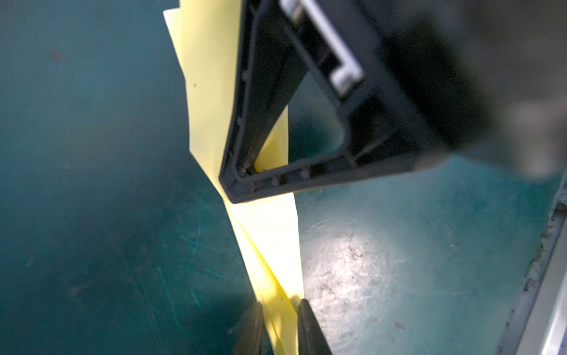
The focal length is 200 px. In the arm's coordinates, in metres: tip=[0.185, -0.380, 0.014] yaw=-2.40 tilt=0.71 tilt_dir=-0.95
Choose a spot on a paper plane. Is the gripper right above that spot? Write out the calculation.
Paper plane: pixel (269, 233)
Where the gripper would land: (278, 296)
Error right in the picture ≈ -0.005 m
Error up in the picture ≈ 0.027 m
Picture right, in the arm's axes = (cos(yaw), sin(yaw)) = (cos(-2.40), sin(-2.40)) = (-0.737, -0.675)
Picture up, in the arm's axes = (-sin(yaw), cos(yaw)) = (0.675, -0.737)
Move = error right × picture right + error up × picture up = -0.005 × (-0.737, -0.675) + 0.027 × (0.675, -0.737) = (0.022, -0.017) m
Goal = tip + move = (0.185, -0.380) + (0.022, -0.017) = (0.207, -0.397) m
Length of the move = √(0.022² + (-0.017)²) = 0.028 m
Lined up (within 0.02 m)? 0.028 ≥ 0.02, so no
